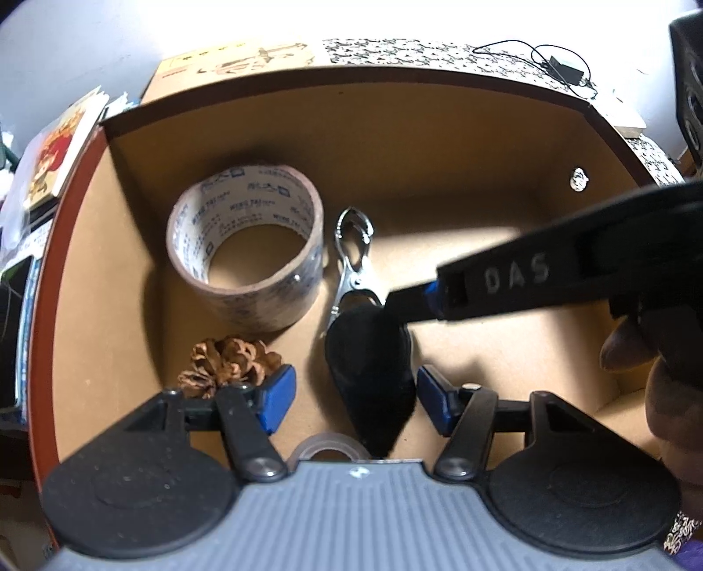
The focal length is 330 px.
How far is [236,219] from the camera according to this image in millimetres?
192

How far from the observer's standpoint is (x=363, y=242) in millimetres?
194

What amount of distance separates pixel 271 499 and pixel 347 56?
467mm

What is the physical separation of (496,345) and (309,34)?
0.47m

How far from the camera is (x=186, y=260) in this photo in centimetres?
15.2

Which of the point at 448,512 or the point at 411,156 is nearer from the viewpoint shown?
the point at 448,512

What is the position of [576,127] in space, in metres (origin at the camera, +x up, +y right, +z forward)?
(0.117, 0.155, 0.175)

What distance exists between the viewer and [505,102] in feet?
0.54

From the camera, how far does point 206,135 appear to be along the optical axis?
0.14 metres

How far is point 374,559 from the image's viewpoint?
37 mm

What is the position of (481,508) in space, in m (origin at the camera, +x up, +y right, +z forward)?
(-0.040, 0.022, 0.047)

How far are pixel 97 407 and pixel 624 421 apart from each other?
0.24 metres

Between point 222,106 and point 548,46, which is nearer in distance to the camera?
point 222,106

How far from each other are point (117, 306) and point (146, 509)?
12.5 cm

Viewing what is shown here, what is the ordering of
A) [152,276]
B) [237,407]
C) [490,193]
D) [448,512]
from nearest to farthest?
1. [448,512]
2. [237,407]
3. [152,276]
4. [490,193]

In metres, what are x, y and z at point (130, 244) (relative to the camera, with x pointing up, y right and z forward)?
(0.025, -0.127, 0.146)

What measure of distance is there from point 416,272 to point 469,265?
12.5 cm

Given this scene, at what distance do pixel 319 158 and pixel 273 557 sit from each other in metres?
0.19

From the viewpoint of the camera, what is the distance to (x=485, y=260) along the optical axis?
7.5 centimetres

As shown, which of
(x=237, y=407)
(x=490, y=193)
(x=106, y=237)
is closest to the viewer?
(x=237, y=407)

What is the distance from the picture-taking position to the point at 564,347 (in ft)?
0.62

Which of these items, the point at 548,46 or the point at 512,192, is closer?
the point at 512,192

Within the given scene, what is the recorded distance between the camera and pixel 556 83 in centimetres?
39.7
